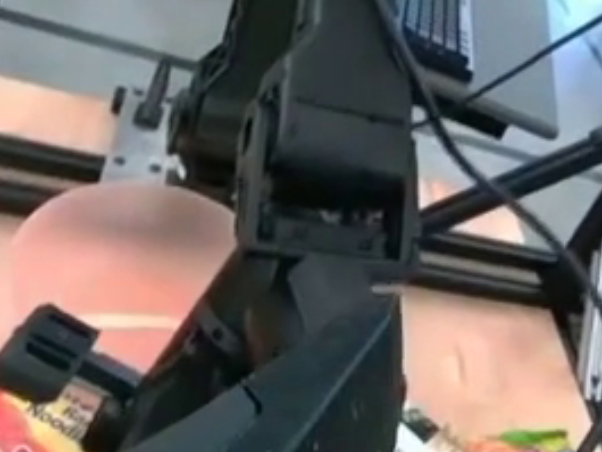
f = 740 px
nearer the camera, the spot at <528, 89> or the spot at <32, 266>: The spot at <32, 266>.
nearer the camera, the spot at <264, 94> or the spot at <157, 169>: The spot at <264, 94>.
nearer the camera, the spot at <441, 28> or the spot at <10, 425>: The spot at <10, 425>.
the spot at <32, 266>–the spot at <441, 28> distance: 60.1 centimetres.
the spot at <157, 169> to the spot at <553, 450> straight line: 40.9 centimetres.
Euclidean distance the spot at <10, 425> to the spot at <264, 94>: 25.7 centimetres.
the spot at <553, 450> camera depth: 55.0 centimetres.
